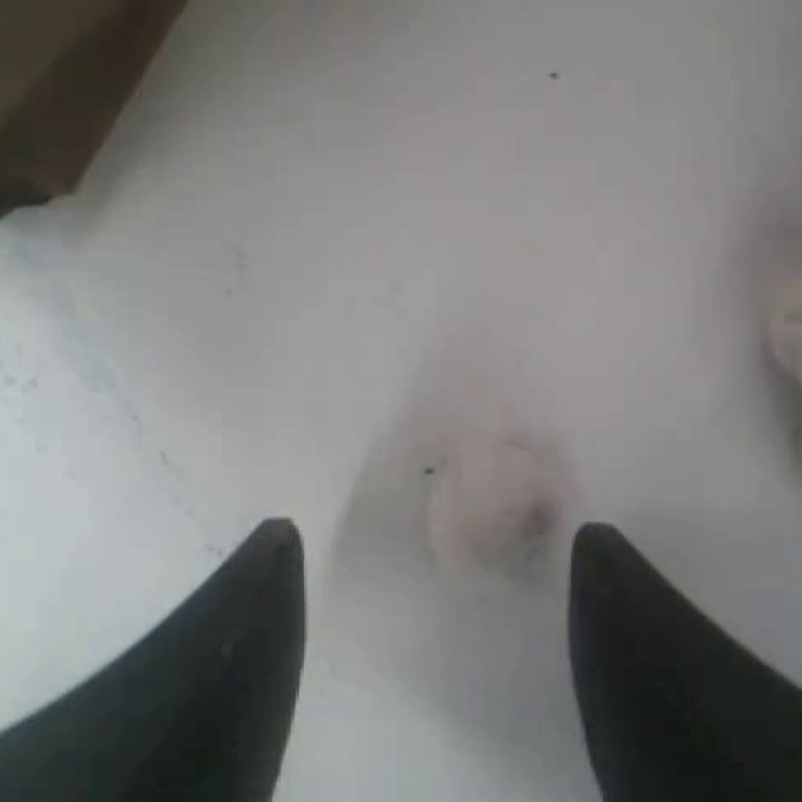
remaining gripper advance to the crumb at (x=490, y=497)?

16mm.

